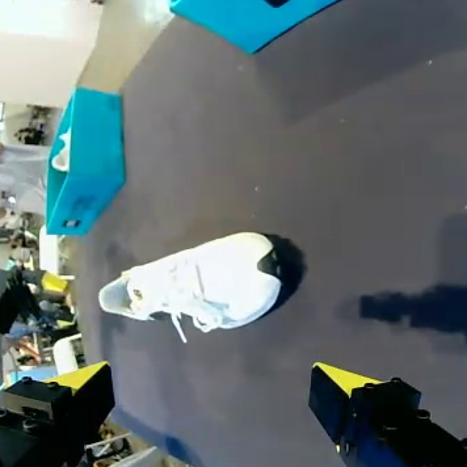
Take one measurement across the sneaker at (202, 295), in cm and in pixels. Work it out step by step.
Actual size ≈ 9.5 cm
Edge pixels: (187, 250), (214, 329)
Size in pixels = √((214 − 187)² + (329 − 250)²) = 83 px
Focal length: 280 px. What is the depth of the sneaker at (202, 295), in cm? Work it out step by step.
Distance from the camera = focal length × actual size / size in pixels = 280 × 9.5 / 83 = 32.0 cm
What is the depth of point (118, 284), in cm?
42.3
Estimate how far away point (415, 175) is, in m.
0.18
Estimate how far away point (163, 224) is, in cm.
47.9
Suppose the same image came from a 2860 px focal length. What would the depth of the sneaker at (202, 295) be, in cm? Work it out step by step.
Distance from the camera = focal length × actual size / size in pixels = 2860 × 9.5 / 83 = 327.3 cm
